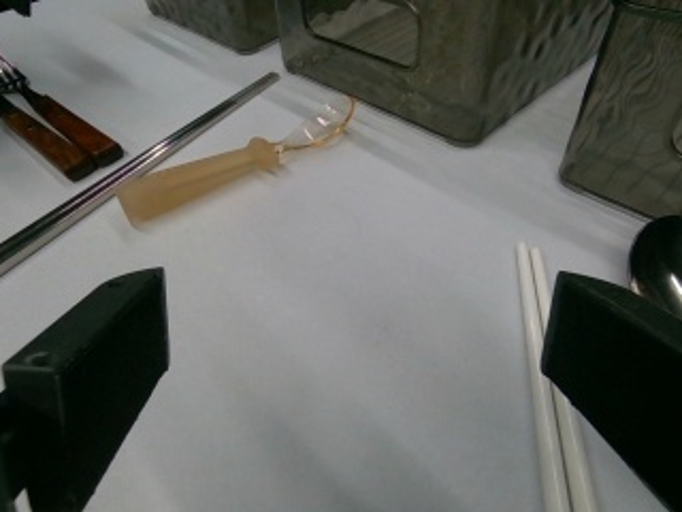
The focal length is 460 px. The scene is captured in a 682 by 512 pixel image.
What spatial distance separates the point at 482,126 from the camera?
9.13 inches

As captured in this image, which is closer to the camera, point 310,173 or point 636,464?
point 636,464

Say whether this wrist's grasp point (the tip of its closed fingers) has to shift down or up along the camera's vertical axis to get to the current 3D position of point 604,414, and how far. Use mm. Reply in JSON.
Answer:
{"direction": "down", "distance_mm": 21}

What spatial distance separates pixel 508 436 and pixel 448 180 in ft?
0.394

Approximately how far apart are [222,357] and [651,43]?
18.2cm

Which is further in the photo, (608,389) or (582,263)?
(582,263)

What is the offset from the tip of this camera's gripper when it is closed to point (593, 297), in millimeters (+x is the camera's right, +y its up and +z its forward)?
(43, -1, -29)

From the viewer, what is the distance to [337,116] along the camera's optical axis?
264 millimetres

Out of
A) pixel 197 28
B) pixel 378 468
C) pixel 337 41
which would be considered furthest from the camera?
pixel 197 28

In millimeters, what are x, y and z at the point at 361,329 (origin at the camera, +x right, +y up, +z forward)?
(7, -27, 169)

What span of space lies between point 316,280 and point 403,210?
0.054 meters

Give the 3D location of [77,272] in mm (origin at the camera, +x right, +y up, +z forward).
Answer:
(-116, -7, 196)

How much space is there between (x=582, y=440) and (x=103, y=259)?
194mm

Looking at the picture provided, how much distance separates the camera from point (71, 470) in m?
0.060

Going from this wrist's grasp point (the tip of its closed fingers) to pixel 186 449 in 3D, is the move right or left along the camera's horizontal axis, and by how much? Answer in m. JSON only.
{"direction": "left", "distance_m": 0.050}

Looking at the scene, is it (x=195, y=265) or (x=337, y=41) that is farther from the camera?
(x=337, y=41)

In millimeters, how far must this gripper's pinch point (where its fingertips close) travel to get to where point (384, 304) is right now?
66

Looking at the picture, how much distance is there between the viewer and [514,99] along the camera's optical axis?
0.241m

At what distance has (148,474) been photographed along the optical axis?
0.452 ft

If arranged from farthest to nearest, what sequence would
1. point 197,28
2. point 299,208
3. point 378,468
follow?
point 197,28
point 299,208
point 378,468

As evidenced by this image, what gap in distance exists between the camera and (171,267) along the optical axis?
0.195 metres

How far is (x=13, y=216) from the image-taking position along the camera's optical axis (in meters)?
0.225

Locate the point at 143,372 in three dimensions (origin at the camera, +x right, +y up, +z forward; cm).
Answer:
(-3.5, -2.1, 8.1)

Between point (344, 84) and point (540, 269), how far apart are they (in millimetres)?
159

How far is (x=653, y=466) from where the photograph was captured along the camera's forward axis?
0.074 metres

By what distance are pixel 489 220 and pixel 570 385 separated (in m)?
0.121

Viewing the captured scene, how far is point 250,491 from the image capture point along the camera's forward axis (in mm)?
133
